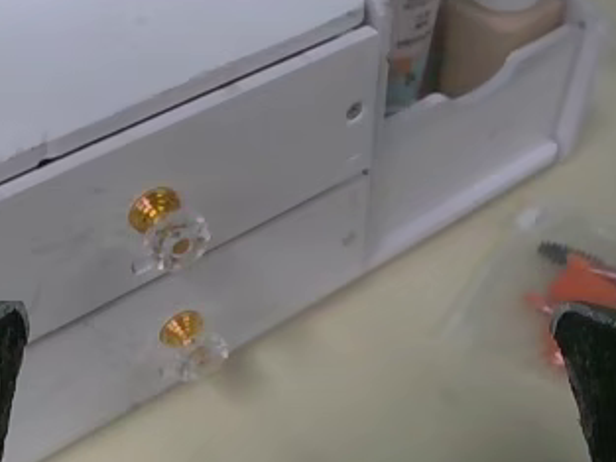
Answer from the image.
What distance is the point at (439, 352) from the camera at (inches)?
11.2 inches from the camera.
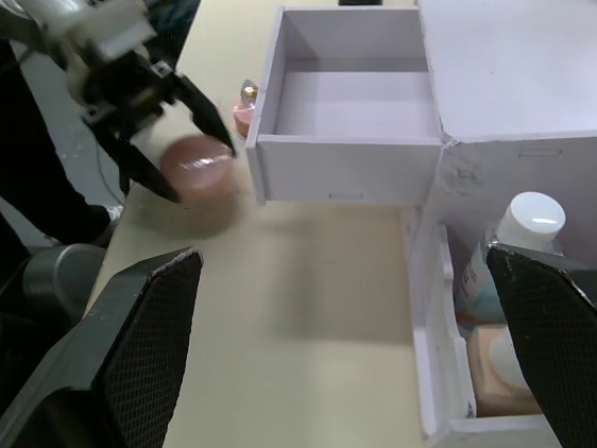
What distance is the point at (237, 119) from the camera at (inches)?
15.1 inches from the camera.
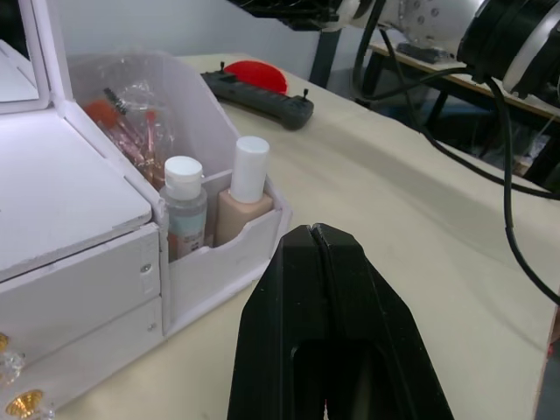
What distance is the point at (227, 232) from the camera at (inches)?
10.5 inches from the camera.
